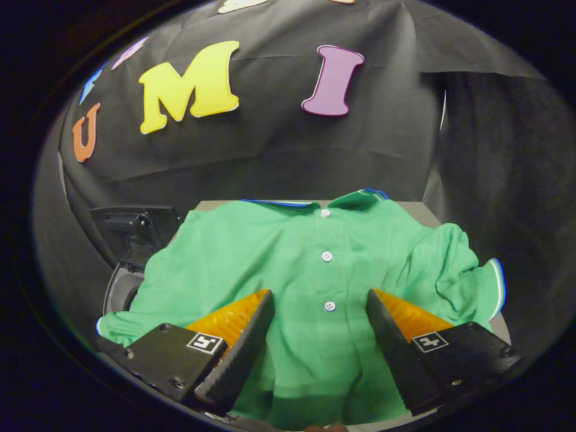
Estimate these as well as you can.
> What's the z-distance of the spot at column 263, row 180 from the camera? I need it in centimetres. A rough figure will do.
Around 62 cm
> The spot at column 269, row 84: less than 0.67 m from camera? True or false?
True
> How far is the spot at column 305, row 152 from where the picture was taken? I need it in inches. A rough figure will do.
Around 22 in
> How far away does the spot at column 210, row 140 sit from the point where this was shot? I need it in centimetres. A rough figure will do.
Around 52 cm
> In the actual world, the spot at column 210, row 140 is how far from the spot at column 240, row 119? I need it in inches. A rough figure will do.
Around 5 in
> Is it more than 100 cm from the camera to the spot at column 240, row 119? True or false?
False
